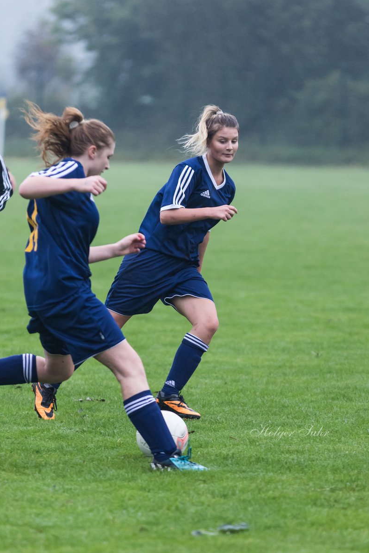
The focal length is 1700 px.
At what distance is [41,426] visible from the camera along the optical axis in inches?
408

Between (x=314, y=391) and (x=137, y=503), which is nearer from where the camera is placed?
(x=137, y=503)

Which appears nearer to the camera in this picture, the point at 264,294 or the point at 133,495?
the point at 133,495

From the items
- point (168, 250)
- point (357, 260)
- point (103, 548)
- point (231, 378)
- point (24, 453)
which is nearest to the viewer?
point (103, 548)

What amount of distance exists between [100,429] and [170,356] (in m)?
4.99

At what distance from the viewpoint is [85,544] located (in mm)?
6459

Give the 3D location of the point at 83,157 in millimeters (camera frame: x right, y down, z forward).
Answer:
(-507, -593, 8504)

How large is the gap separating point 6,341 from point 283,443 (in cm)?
699

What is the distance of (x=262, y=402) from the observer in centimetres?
1181

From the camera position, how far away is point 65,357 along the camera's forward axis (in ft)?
29.9

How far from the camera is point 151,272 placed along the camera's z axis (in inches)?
449

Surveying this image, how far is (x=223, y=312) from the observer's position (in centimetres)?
2008

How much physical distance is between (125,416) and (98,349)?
2.80 meters

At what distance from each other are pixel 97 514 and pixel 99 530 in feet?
1.26

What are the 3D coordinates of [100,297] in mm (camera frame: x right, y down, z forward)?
(-1051, 269, 21331)

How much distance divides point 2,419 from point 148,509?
3.58 meters

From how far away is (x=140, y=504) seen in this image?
7.38 metres

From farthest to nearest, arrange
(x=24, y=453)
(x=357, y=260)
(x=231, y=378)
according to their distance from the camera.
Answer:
(x=357, y=260) > (x=231, y=378) > (x=24, y=453)

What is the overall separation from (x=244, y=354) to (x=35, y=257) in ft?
24.1

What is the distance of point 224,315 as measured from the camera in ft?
64.7

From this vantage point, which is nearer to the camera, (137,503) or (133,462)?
(137,503)

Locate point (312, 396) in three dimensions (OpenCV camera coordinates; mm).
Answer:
(921, 861, 12229)

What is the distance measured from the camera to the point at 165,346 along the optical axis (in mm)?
16327
